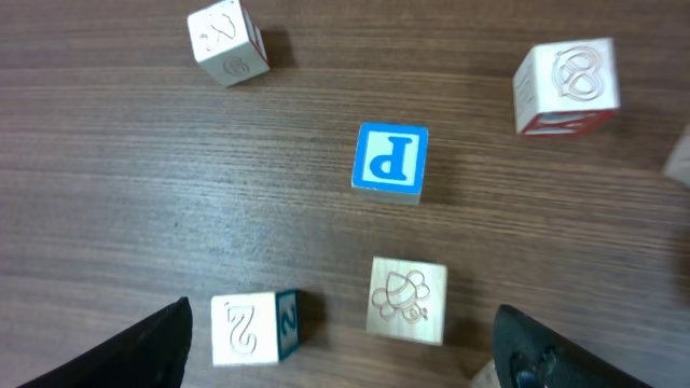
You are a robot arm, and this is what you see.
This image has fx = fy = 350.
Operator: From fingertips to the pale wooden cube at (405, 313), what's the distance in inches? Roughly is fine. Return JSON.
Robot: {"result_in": 2}
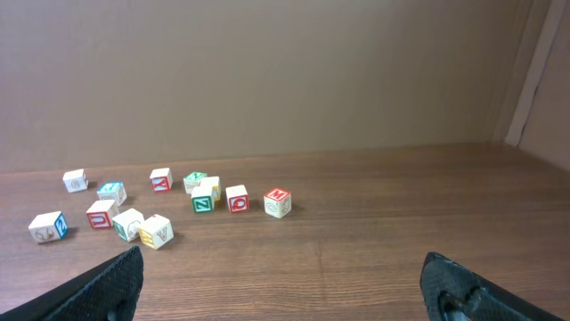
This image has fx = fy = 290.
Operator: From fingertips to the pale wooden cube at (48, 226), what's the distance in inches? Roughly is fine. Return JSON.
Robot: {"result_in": 17}
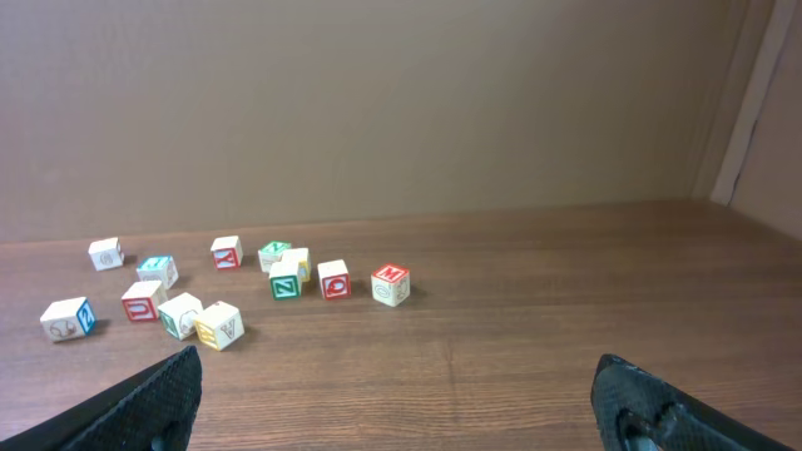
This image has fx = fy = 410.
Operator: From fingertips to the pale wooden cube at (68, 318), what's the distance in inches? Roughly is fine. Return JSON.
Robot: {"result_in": 17}
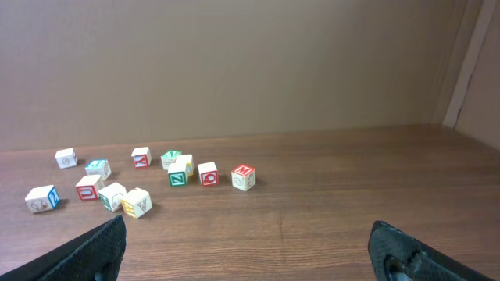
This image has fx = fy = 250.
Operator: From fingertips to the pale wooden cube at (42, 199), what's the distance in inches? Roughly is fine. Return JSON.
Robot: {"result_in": 17}
